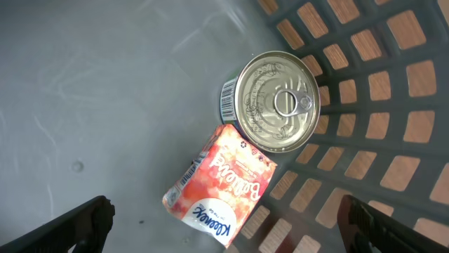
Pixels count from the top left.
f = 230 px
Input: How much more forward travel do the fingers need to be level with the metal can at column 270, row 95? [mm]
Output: 88
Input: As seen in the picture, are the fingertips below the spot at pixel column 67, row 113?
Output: yes
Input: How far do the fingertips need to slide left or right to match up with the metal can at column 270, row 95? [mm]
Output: right by 34
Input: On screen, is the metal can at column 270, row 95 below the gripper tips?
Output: no
